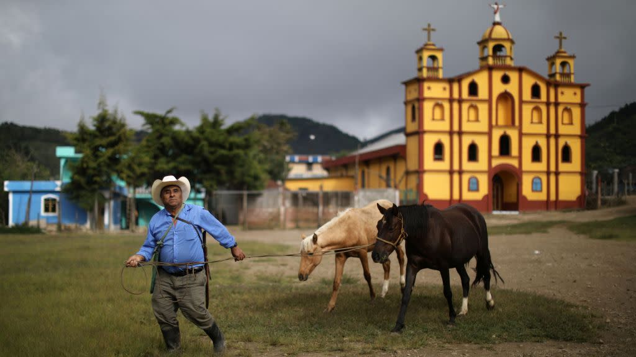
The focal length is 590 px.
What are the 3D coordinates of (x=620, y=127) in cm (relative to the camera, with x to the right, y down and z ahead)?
(1757, -294, 3428)

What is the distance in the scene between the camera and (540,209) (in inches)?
1795

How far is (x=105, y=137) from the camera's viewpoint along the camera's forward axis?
1443 inches

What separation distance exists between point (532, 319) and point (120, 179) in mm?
32025

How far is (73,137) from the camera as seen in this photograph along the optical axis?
1421 inches

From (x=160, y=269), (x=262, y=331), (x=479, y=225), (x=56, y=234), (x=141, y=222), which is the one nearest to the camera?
(x=160, y=269)

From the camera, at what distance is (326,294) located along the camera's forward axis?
37.9 ft

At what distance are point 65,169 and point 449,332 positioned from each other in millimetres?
40052

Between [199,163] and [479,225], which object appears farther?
[199,163]

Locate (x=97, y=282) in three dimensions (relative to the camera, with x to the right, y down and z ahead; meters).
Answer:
(-4.66, 2.21, 12.48)

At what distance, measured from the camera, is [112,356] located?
6.68 m

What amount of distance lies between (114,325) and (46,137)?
6439cm

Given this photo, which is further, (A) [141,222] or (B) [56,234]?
(A) [141,222]

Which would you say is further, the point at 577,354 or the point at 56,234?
the point at 56,234

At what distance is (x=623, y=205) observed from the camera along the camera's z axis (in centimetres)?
4034

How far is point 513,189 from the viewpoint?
152 ft

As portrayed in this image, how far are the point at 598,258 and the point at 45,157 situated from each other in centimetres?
6154

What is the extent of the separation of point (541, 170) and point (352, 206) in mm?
17930

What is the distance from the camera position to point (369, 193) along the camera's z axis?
3772 centimetres

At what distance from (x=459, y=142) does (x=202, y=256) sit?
39639 mm

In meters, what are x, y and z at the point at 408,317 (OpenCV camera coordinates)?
(1.41, 2.15, 9.13)

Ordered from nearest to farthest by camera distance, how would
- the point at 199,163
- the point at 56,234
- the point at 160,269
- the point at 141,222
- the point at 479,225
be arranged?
the point at 160,269
the point at 479,225
the point at 56,234
the point at 199,163
the point at 141,222

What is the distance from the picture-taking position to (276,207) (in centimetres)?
3647
